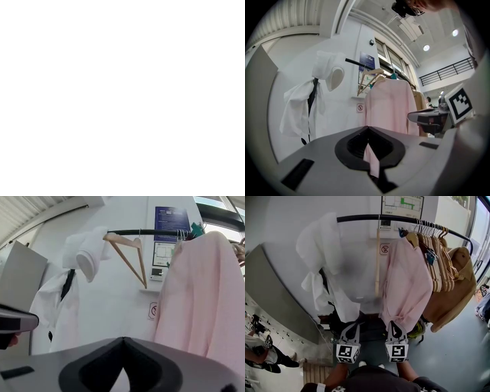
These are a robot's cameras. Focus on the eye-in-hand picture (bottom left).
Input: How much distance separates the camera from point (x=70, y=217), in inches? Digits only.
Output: 44.9
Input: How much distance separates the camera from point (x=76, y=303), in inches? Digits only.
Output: 16.2
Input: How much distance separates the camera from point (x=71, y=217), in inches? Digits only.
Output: 44.5
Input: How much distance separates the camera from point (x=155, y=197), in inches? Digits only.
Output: 32.0
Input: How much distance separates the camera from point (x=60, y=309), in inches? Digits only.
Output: 14.9
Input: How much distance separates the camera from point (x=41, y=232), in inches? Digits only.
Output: 51.5
